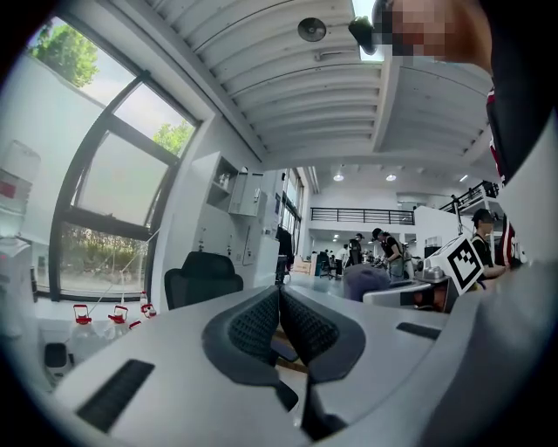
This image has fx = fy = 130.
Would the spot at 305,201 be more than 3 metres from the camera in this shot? Yes
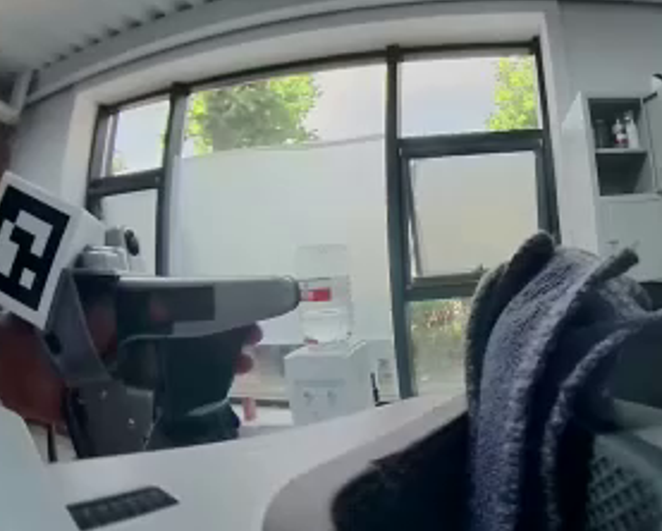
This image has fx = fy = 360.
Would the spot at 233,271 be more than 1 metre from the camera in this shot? Yes
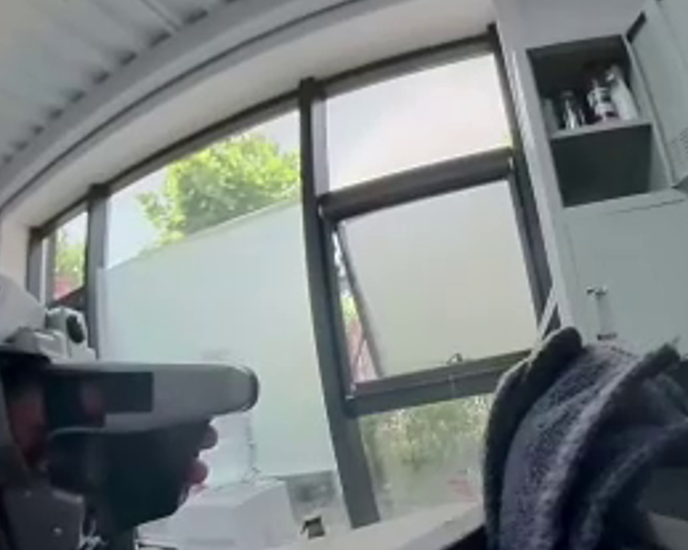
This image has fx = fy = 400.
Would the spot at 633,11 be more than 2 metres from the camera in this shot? No
